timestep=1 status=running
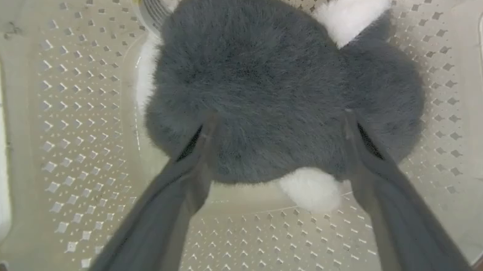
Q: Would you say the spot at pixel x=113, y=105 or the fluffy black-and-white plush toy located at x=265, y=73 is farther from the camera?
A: The spot at pixel x=113, y=105.
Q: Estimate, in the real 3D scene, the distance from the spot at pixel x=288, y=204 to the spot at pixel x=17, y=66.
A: Roughly 22.1cm.
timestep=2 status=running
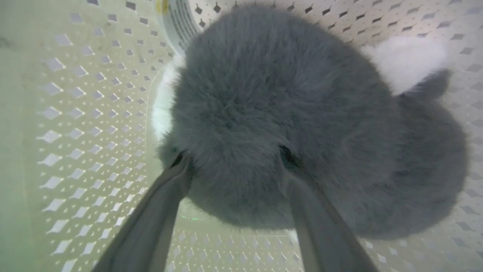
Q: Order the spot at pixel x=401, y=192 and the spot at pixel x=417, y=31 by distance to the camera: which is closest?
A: The spot at pixel x=401, y=192.
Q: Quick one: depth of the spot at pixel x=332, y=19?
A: Roughly 13.4cm.
